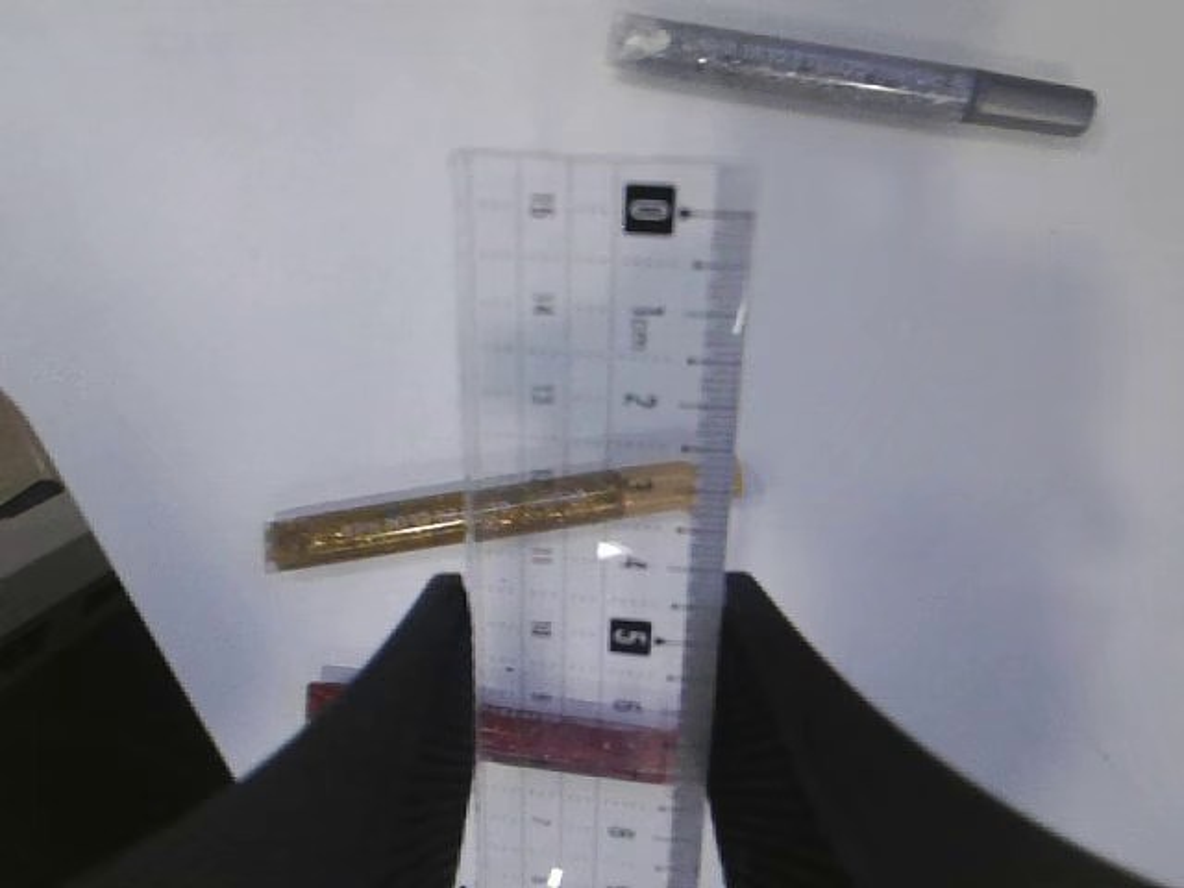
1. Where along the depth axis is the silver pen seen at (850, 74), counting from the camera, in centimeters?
24.5 cm.
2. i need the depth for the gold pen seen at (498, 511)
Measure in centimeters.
10.9 cm.
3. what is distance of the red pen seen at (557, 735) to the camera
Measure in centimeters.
11.8 cm.
